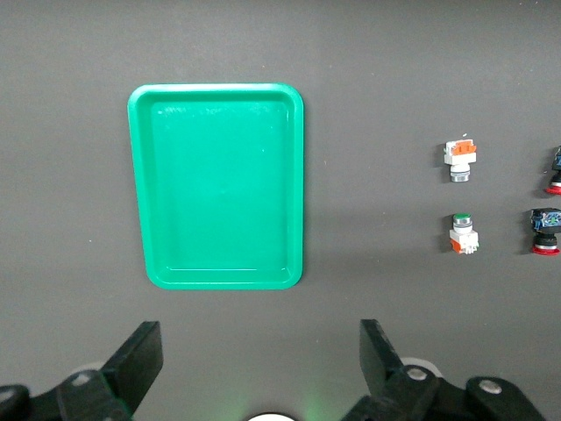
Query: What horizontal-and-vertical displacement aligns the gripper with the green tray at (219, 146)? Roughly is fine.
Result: left by 9 centimeters, then up by 14 centimeters
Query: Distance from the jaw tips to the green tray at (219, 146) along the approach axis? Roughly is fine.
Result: approximately 39 centimeters
